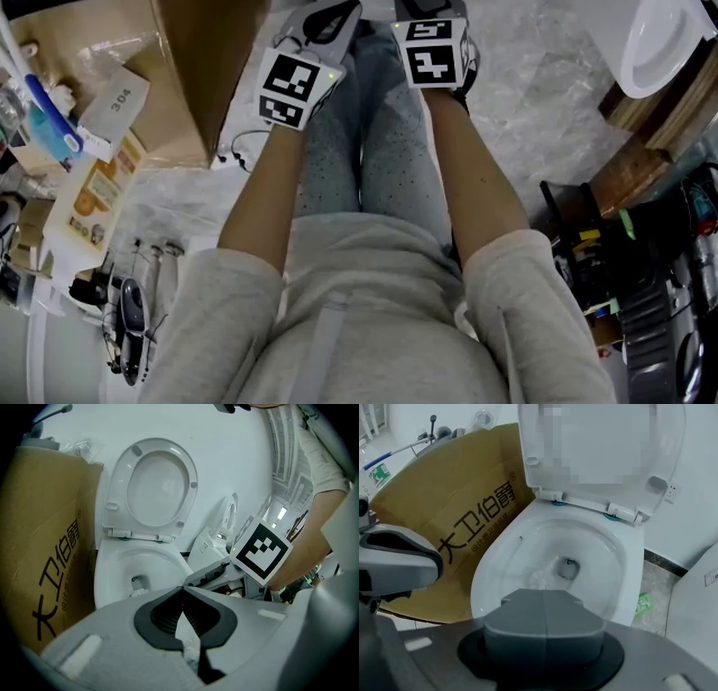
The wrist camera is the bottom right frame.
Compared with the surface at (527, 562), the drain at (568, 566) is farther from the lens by 0.142 m.
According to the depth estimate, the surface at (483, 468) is 0.283 m from the camera.
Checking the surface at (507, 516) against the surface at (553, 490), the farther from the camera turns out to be the surface at (507, 516).
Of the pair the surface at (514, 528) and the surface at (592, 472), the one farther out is the surface at (514, 528).
